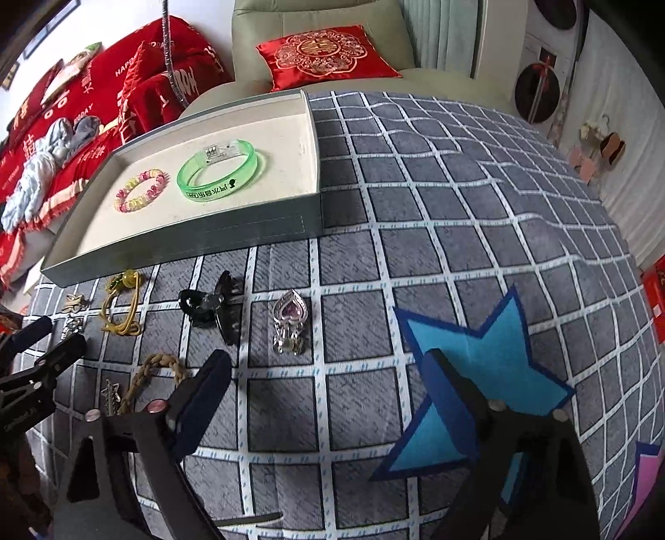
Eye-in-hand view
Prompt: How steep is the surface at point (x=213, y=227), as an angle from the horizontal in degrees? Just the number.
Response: 88

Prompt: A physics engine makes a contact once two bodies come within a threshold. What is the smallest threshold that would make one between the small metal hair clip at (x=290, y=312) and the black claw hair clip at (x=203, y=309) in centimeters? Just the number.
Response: 2.1

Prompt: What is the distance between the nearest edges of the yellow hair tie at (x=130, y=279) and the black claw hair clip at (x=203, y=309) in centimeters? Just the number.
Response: 4.2

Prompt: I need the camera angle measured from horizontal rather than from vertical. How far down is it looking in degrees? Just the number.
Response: 57

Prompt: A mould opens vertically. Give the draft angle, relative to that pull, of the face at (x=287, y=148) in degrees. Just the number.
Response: 89

